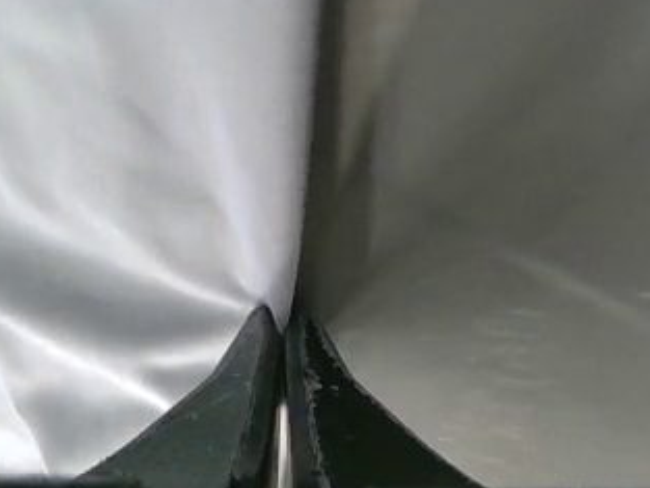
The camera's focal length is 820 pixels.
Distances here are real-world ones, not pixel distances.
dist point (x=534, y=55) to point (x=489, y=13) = 0.8 cm.
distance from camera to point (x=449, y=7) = 10.6 cm.
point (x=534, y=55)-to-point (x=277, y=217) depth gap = 2.9 cm.
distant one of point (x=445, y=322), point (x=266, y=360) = Point (x=445, y=322).
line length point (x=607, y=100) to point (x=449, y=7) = 2.4 cm.
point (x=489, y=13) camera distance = 10.5 cm.
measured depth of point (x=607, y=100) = 10.7 cm.
